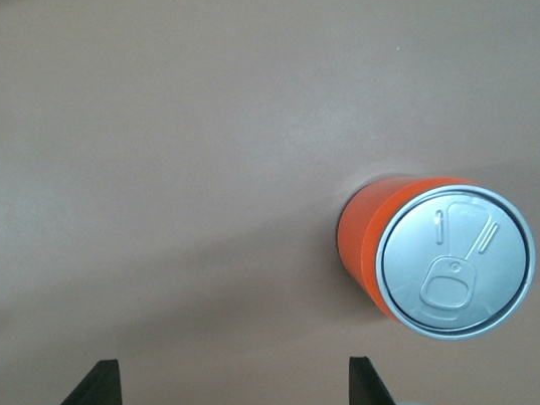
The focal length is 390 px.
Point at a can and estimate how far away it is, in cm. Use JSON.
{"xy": [437, 248], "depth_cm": 40.3}
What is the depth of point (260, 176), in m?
0.601
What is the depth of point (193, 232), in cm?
61.7
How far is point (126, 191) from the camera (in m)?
0.614
